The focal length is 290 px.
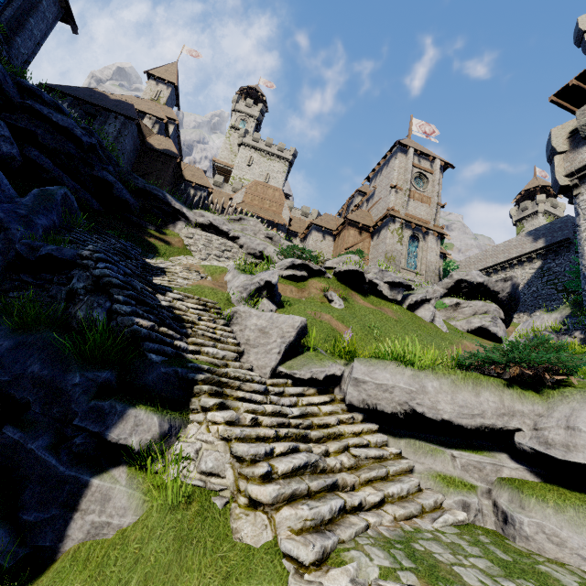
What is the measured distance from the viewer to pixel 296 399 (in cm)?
644

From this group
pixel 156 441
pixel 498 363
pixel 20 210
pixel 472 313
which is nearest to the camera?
pixel 156 441

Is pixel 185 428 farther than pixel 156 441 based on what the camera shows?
Yes

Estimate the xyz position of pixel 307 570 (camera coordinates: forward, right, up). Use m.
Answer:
(2.96, 0.14, -2.80)

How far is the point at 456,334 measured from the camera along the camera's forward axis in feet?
54.3

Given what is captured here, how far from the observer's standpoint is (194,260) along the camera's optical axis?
710 inches

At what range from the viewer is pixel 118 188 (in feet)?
55.8

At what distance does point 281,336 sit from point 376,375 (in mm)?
2530

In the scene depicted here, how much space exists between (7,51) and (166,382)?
21.1m

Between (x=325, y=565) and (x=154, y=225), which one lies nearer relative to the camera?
(x=325, y=565)

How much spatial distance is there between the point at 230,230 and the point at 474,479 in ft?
64.3

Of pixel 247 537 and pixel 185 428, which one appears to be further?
pixel 185 428

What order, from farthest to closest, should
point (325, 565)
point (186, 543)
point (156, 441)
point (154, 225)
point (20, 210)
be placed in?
point (154, 225), point (20, 210), point (156, 441), point (186, 543), point (325, 565)

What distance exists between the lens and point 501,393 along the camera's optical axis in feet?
18.7

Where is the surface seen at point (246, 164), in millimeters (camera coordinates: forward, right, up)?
(55625, -8778, 24423)

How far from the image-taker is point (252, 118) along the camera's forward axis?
202 feet

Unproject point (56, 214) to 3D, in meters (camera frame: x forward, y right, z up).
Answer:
(10.48, -8.47, 2.80)

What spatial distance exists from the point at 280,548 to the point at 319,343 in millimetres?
5946

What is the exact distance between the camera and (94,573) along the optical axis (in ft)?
10.8

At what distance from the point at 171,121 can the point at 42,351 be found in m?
38.3

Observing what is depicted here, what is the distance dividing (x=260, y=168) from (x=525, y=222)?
177 feet

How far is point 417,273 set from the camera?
2791 cm

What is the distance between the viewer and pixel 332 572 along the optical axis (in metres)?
2.91
